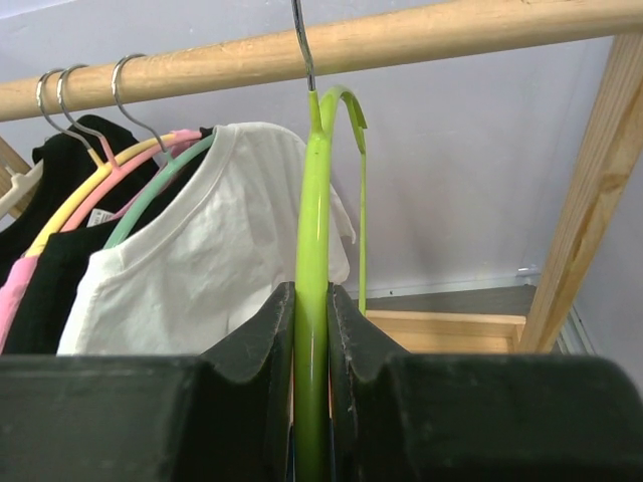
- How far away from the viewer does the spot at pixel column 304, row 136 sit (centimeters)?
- 56.5 cm
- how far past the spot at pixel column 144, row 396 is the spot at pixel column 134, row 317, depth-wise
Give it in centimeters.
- 22.2 cm
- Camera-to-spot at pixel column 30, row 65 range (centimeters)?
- 51.5 cm
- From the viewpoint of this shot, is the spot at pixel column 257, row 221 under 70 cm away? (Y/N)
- Y
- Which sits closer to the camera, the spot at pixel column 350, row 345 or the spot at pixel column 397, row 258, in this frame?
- the spot at pixel column 350, row 345
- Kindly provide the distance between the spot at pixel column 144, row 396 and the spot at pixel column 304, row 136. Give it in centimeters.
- 55.9 cm
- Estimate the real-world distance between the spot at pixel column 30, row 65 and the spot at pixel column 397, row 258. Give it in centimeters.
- 63.3 cm
